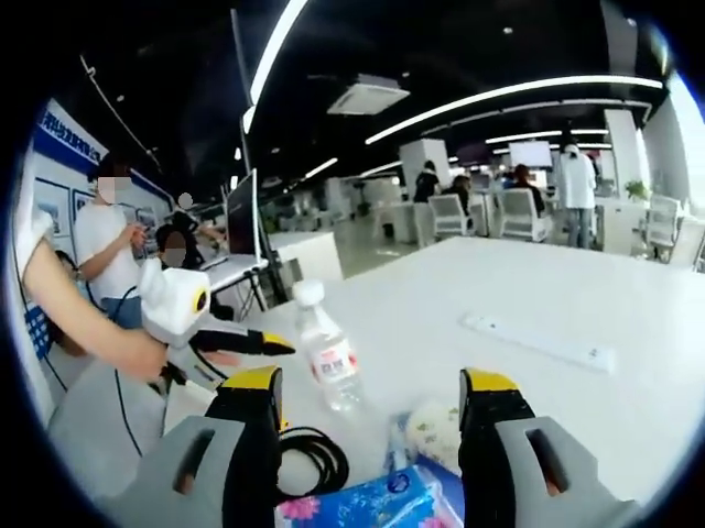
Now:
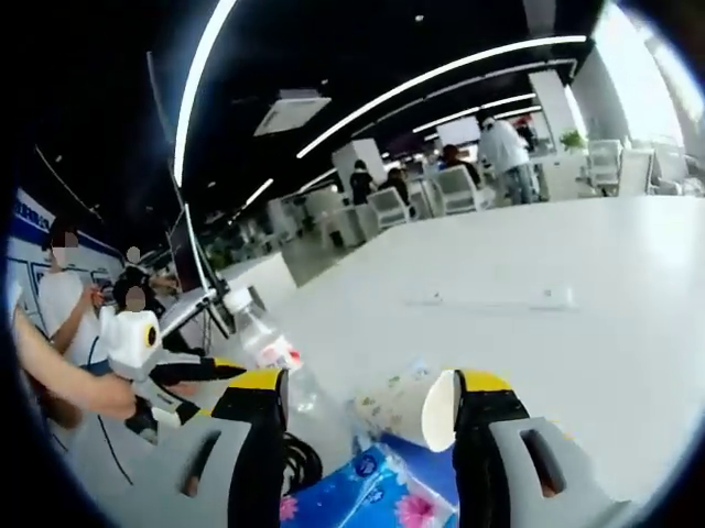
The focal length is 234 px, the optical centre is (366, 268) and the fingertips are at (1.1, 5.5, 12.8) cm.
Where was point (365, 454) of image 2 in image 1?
[400, 473]
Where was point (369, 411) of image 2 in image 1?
[423, 437]
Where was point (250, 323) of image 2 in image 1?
[312, 317]
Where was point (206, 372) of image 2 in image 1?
[251, 345]
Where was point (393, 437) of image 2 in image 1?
[436, 464]
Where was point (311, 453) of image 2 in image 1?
[340, 457]
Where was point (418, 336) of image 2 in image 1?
[467, 362]
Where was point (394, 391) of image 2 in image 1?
[453, 425]
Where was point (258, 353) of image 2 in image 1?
[317, 352]
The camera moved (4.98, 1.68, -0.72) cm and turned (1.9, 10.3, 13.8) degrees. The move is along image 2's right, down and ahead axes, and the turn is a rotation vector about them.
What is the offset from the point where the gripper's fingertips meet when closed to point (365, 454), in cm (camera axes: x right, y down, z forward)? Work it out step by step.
Match in image 1: (400, 473)
Lens distortion: too large to triangulate
Depth ~ 15.8 cm
Right of the camera ~ -0.1 cm
Down from the camera ~ 16.6 cm
Offset = (right, down, depth) - fingertips = (-0.1, 16.6, 15.8) - (1.1, 5.5, 12.8) = (-1.2, 11.1, 3.0) cm
If I closed now, would that point be between the fingertips? no
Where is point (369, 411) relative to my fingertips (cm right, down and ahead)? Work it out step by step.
Match in image 1: (423, 437)
Lens distortion: too large to triangulate
Depth ~ 16.2 cm
Right of the camera ~ 0.3 cm
Down from the camera ~ 11.5 cm
Offset = (right, down, depth) - fingertips = (0.3, 11.5, 16.2) - (1.1, 5.5, 12.8) = (-0.8, 6.0, 3.4) cm
If I closed now, would that point be between the fingertips? no
